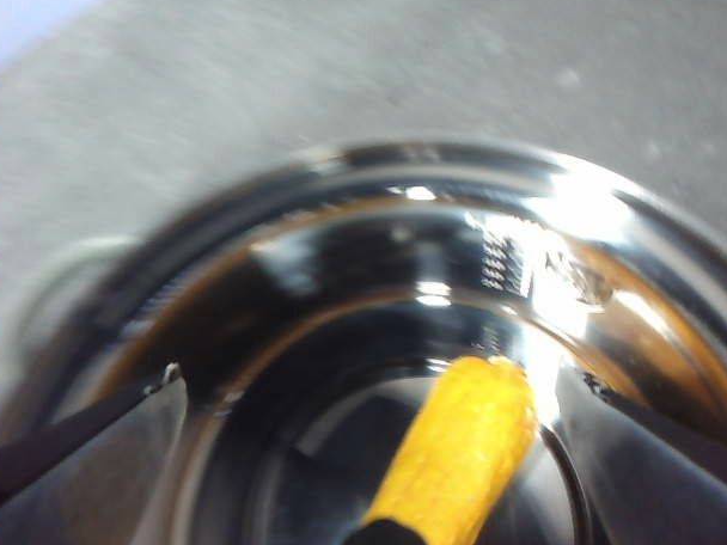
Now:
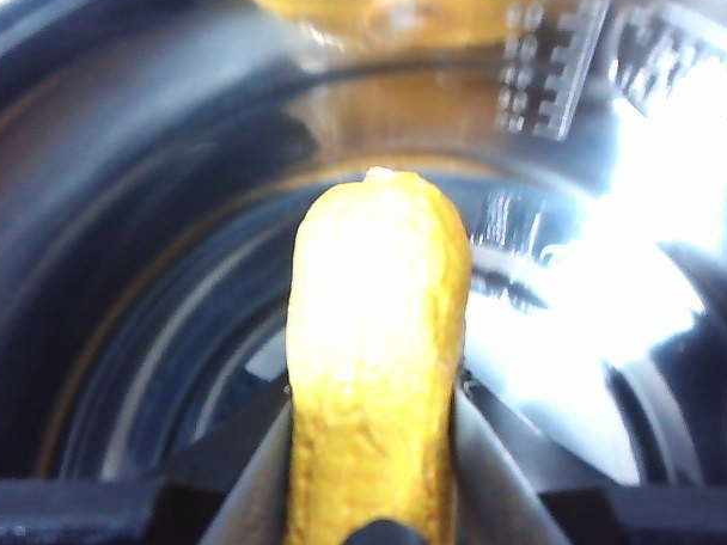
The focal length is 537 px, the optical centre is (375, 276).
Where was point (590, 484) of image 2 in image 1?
on the gripper
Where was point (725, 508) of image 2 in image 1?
on the gripper
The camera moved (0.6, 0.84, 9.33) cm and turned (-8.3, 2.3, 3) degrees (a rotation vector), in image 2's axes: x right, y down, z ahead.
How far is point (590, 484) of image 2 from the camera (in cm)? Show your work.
In image 1: it moves with the camera, so can't triangulate
Estimated depth ~ 8.0 cm
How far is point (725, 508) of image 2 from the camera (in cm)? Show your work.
In image 1: it moves with the camera, so can't triangulate
Estimated depth ~ 6.3 cm
